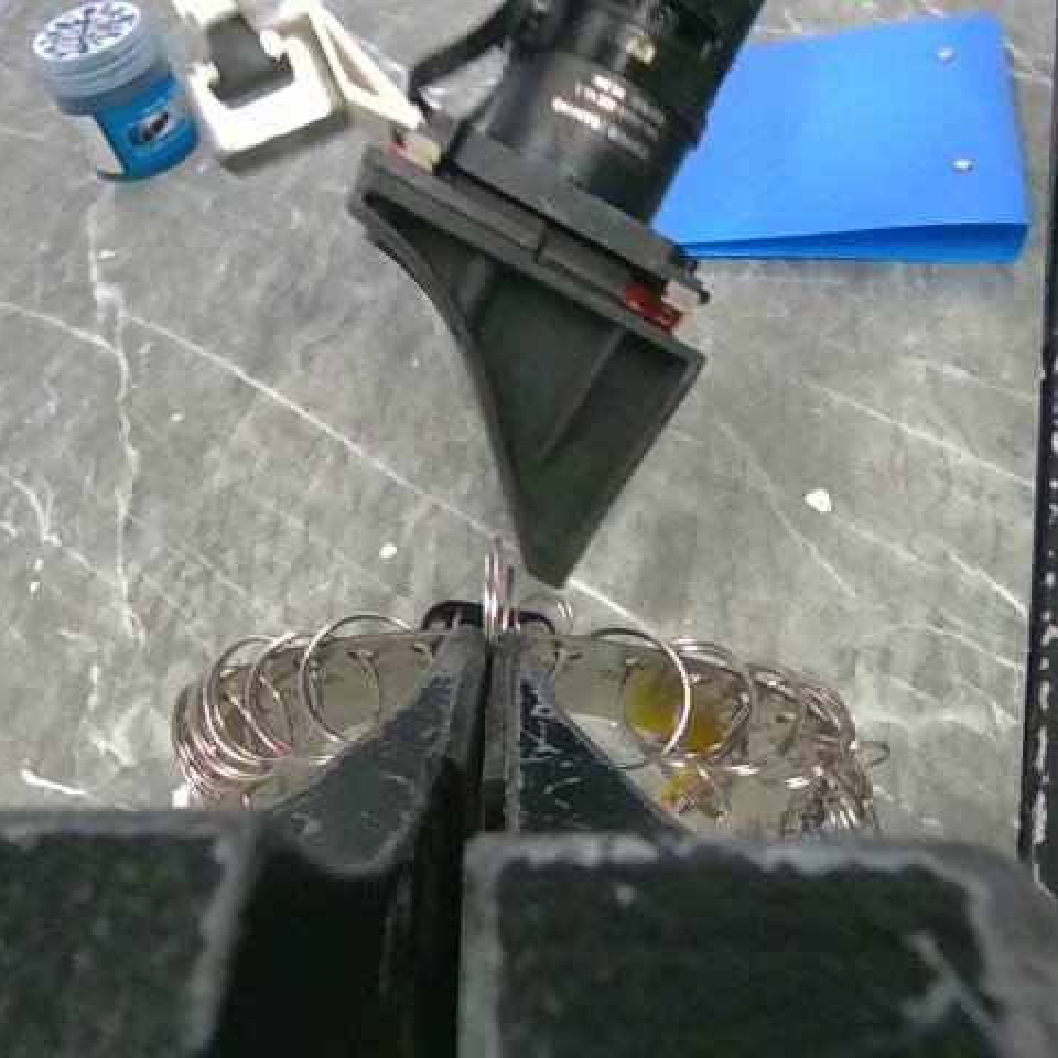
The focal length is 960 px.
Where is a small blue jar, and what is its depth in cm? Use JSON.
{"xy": [100, 60], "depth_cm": 48.4}
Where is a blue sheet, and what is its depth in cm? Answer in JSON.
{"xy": [851, 115], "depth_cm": 44.4}
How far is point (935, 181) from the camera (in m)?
0.41
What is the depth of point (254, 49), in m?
0.25
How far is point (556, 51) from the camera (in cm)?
25.3
